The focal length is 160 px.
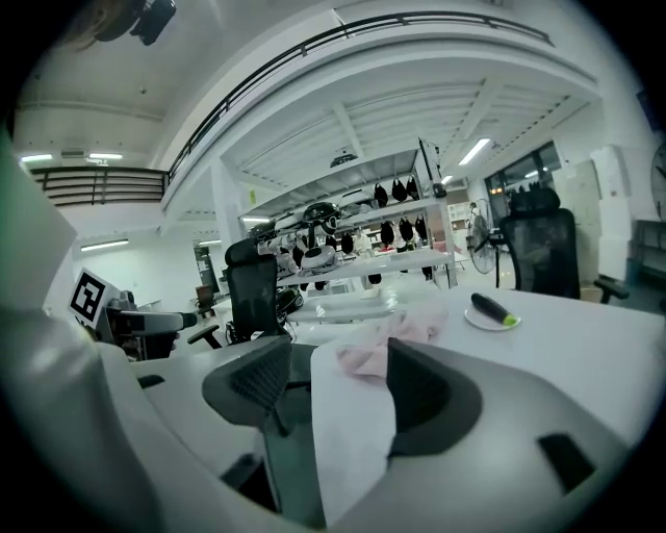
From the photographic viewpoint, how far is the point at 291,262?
1759mm

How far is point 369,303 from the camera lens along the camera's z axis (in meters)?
1.432

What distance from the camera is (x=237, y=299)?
0.986m

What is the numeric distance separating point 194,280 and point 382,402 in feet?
17.037

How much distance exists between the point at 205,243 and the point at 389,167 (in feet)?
16.631

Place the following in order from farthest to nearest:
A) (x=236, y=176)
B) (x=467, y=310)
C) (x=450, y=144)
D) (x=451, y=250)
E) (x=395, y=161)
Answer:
(x=450, y=144) → (x=236, y=176) → (x=395, y=161) → (x=451, y=250) → (x=467, y=310)

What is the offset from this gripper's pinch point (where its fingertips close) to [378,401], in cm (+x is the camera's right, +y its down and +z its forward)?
(7.6, 16.8, 9.2)

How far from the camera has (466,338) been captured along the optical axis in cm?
26.3

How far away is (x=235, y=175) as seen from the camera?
1.591 meters

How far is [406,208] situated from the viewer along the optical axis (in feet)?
3.230

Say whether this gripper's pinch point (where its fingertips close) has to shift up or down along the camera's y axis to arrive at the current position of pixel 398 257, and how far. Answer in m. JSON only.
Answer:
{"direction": "up", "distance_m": 0.105}

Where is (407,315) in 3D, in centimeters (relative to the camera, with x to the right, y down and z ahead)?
(12.9, 9.4, 25.8)

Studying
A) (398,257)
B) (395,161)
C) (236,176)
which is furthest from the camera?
(236,176)

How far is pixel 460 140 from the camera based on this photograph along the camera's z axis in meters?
1.899

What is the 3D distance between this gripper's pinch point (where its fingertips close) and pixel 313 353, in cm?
32.4

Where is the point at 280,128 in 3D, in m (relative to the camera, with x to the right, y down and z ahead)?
(-0.623, -1.540, 1.410)

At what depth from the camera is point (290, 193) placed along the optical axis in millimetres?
1327

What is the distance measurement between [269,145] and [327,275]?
1966mm

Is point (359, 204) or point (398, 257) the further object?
point (398, 257)

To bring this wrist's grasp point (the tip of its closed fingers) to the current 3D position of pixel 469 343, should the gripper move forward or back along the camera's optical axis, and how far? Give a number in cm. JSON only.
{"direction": "forward", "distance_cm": 14.1}

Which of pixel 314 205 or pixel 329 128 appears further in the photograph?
pixel 329 128

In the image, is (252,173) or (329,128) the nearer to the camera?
(329,128)

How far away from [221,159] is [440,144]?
3.646 meters

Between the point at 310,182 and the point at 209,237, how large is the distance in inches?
175.41

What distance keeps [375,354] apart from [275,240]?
1.320 m

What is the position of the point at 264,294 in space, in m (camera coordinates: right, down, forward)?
(-0.426, 0.187, 0.896)

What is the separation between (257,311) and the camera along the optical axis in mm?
910
